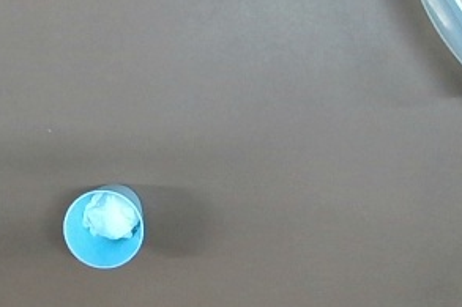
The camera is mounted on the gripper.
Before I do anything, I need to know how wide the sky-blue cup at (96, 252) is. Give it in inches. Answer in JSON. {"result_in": 3.2}
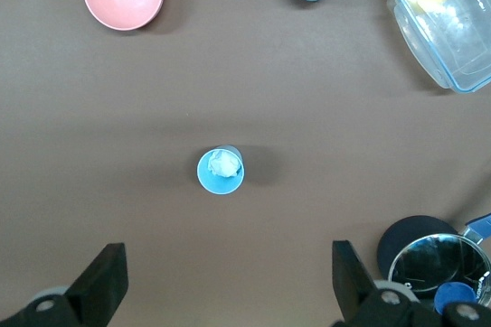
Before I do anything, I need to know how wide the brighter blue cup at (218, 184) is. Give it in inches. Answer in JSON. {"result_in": 3.1}
